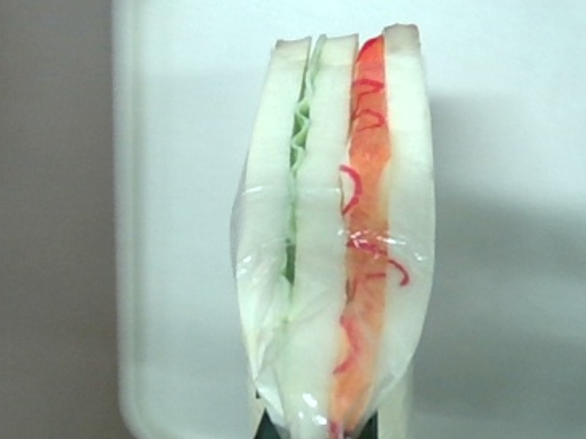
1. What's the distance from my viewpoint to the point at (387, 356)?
approx. 13.1 centimetres
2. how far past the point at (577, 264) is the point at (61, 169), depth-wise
approx. 5.8 centimetres
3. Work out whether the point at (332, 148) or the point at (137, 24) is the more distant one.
the point at (137, 24)
